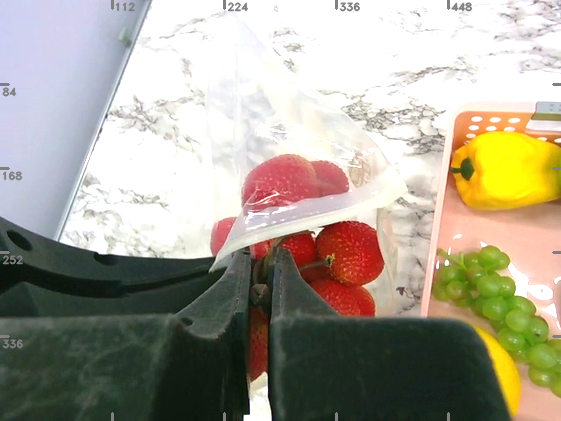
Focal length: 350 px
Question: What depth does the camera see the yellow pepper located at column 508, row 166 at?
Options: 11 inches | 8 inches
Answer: 11 inches

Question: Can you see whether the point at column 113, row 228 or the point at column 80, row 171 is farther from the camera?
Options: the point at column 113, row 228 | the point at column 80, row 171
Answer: the point at column 80, row 171

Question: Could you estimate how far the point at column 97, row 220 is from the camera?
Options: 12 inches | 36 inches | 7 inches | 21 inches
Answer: 21 inches

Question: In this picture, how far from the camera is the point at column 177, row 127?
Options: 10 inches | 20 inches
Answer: 20 inches

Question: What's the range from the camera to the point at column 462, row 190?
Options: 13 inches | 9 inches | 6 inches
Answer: 13 inches

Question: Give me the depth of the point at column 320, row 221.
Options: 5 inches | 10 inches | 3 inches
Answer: 5 inches

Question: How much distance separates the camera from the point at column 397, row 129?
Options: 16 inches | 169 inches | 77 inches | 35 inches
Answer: 16 inches

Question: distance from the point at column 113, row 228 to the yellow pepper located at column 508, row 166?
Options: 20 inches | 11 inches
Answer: 20 inches

